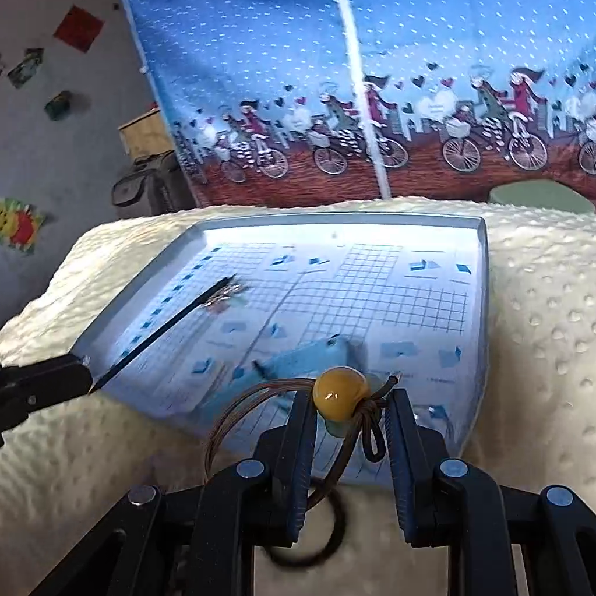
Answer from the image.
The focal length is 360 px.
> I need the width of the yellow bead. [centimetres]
About 1.8 cm
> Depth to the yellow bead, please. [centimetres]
About 10.9 cm
